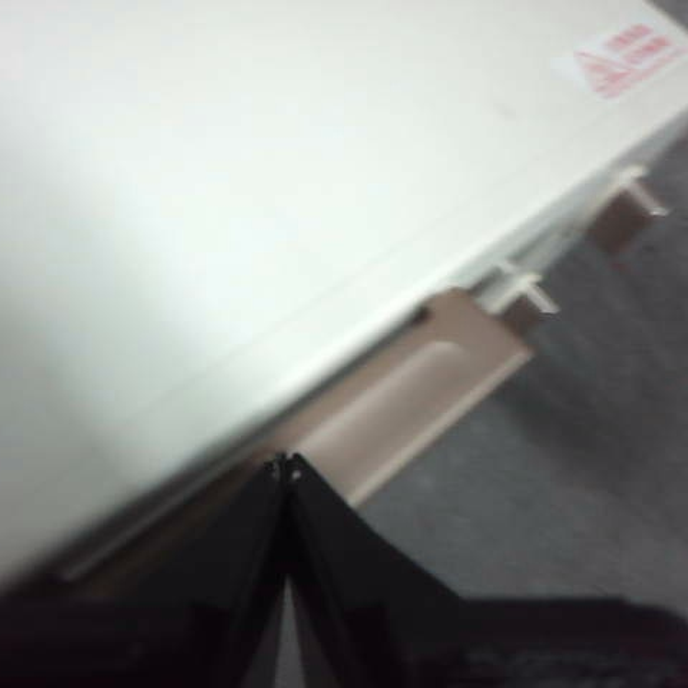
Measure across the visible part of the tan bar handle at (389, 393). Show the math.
Real size ≈ 2.5 cm
Opposite edges: (363, 363), (431, 443)
Size in the image = √((431 − 363)² + (443 − 363)²) = 105 px
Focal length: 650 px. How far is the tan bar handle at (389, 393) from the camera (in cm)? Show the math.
Depth = focal length × real size ÷ size in the image = 650 × 2.5 ÷ 105 = 15.5 cm
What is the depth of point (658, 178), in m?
0.51
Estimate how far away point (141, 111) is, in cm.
17.1
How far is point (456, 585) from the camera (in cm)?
33.2
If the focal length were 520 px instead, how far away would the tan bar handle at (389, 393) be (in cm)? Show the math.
Depth = focal length × real size ÷ size in the image = 520 × 2.5 ÷ 105 = 12.4 cm
